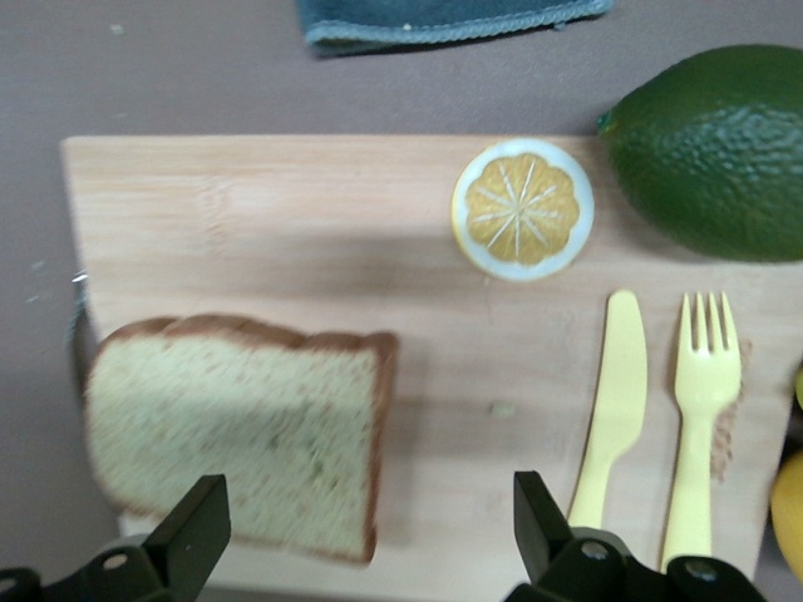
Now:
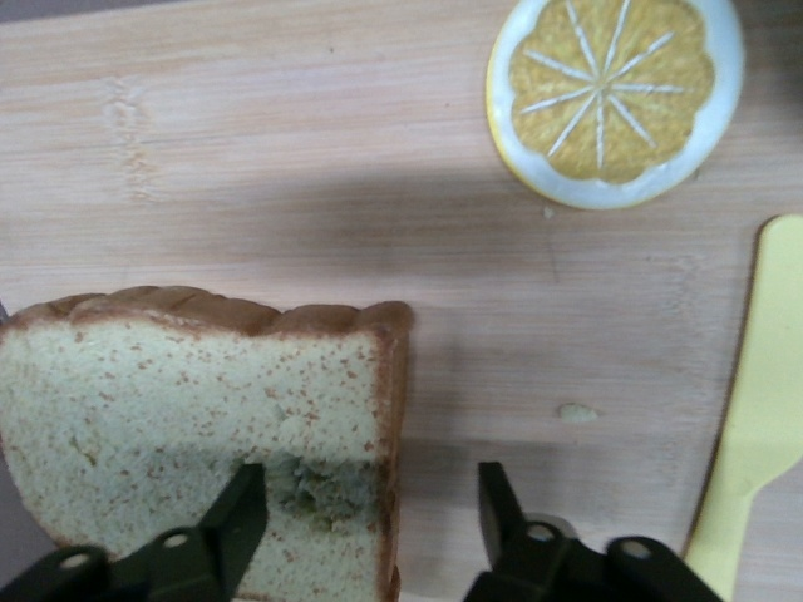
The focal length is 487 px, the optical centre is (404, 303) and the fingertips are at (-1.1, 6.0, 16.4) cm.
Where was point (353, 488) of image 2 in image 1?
[352, 457]
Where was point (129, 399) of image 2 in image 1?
[197, 392]
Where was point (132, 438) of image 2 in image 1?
[194, 421]
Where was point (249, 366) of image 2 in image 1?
[288, 371]
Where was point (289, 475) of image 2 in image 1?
[306, 450]
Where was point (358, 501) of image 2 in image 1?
[354, 467]
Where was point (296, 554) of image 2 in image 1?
[307, 508]
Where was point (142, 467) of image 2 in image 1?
[198, 442]
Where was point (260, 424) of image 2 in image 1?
[291, 412]
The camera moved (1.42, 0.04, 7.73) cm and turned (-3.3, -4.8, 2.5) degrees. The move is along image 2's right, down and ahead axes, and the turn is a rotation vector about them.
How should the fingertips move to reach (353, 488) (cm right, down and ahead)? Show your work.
In image 1: (352, 457)
Lens distortion: small
Corrected for the turn = (352, 457) rotated by (3.3, 4.8, -2.5) degrees = (400, 427)
Disparity in y = 427 - 488 = -61 px
Pixels from centre = 427 - 303 = 124 px
Depth = (focal length * move down - pixels from centre * move ahead) / disparity = (487 * 0.04 - 124 * 7.73) / (-61) = (19.48 - 958.52) / (-61) = -939.04 / (-61) = 15.4 cm
Right of the camera = (x - centre x) * depth / focal length = (353 - 404) * 15.4 / 487 = -1.6 cm
Down from the camera = (y - centre y) * depth / focal length = (488 - 303) * 15.4 / 487 = 5.9 cm
From the fingertips = (right, down, depth) - fingertips = (-1.6, 5.9, 15.4) - (-1.1, 6.0, 16.4) = (-0.5, -0.1, -1.0) cm
Between the fingers? yes
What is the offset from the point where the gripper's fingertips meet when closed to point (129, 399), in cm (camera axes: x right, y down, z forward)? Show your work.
In image 1: (197, 392)
Lens distortion: small
Corrected for the turn = (197, 392) rotated by (3.3, 4.8, -2.5) degrees = (249, 369)
Disparity in x = 249 - 129 = 120 px
Pixels from centre = 249 - 404 = -155 px
Depth = (focal length * move right - pixels from centre * move ahead) / disparity = (487 * 1.42 - (-155) * 7.73) / 120 = (691.54 - (-1198.15)) / 120 = 1889.69 / 120 = 15.7 cm
Right of the camera = (x - centre x) * depth / focal length = (129 - 404) * 15.7 / 487 = -8.9 cm
Down from the camera = (y - centre y) * depth / focal length = (399 - 303) * 15.7 / 487 = 3.1 cm
From the fingertips = (right, down, depth) - fingertips = (-8.9, 3.1, 15.7) - (-1.1, 6.0, 16.4) = (-7.8, -2.9, -0.7) cm
Between the fingers? no
